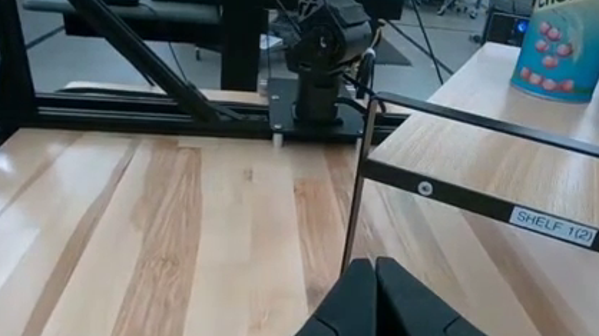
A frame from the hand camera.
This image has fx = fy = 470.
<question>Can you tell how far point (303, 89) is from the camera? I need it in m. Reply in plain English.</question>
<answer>The camera sees point (303, 89) at a depth of 0.598 m.</answer>
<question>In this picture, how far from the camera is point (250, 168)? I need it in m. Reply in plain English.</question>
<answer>Relative to the camera, point (250, 168) sits at a depth of 0.535 m.</answer>
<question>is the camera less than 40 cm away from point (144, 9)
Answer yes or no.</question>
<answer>no</answer>
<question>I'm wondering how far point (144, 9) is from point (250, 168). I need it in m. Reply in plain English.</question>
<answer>Going straight from point (250, 168) to point (144, 9) covers 0.590 m.</answer>
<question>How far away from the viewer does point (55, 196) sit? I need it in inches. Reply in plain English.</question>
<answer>Point (55, 196) appears at a camera distance of 18.0 in.</answer>
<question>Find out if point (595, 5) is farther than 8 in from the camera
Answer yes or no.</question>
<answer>yes</answer>
